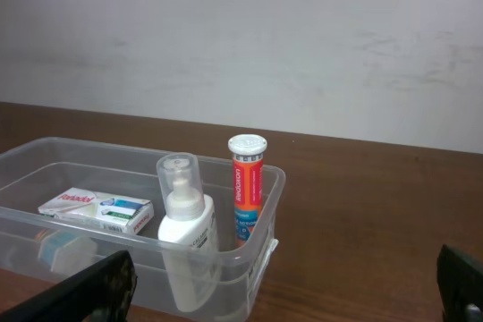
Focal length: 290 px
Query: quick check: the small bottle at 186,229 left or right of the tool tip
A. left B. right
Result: A.
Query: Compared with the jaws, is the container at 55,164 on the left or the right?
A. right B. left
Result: B.
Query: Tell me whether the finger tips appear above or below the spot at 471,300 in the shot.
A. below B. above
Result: B.
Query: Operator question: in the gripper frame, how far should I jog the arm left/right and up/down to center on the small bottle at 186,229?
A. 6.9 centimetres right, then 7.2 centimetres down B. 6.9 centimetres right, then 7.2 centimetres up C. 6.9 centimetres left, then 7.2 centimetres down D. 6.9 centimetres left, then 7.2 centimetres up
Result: C.
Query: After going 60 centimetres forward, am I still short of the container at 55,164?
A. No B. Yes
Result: A.
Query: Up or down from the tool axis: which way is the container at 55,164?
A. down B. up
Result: A.
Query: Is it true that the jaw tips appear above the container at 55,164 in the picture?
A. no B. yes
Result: A.
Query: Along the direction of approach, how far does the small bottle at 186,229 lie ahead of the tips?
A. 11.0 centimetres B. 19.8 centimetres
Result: A.
